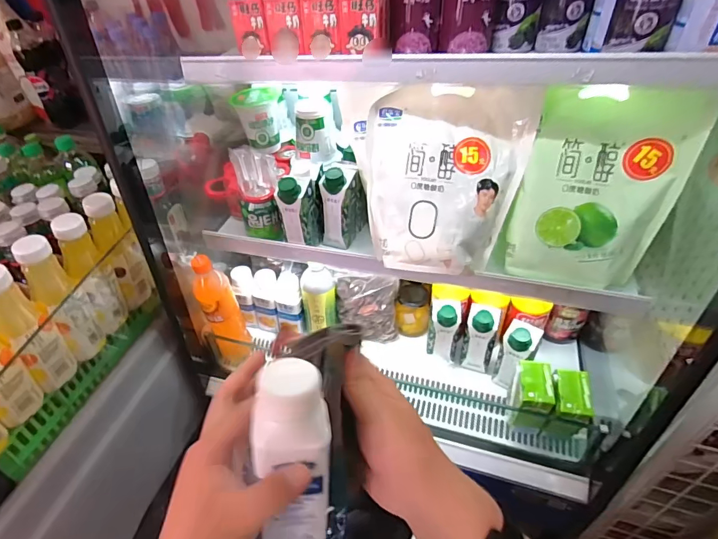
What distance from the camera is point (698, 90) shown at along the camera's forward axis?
1.633 feet

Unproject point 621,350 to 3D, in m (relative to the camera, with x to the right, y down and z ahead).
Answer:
(0.440, 0.138, 0.761)

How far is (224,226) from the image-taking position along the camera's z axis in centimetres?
75.4

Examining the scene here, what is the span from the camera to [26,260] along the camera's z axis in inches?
19.44

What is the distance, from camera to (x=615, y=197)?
0.56 metres

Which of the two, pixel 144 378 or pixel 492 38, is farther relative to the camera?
pixel 144 378

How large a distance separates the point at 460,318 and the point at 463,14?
0.46 meters

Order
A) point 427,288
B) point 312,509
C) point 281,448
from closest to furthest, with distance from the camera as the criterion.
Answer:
1. point 281,448
2. point 312,509
3. point 427,288

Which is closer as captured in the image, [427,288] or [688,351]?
[688,351]

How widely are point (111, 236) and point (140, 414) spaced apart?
298mm

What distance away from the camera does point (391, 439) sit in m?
0.29

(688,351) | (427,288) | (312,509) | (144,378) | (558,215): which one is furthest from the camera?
(427,288)

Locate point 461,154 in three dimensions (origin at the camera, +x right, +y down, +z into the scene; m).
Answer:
(0.133, -0.153, 0.574)

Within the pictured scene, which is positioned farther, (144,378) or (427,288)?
(427,288)

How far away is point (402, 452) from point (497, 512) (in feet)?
0.26

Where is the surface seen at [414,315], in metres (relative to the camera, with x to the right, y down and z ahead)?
(0.106, 0.091, 0.844)

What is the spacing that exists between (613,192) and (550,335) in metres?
0.34

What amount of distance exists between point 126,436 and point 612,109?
2.731 feet

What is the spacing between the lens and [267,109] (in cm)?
69.7

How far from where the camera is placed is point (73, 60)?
1.450ft

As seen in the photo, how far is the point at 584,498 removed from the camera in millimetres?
660

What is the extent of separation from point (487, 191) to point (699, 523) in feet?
1.88

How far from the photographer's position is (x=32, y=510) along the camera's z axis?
516 mm
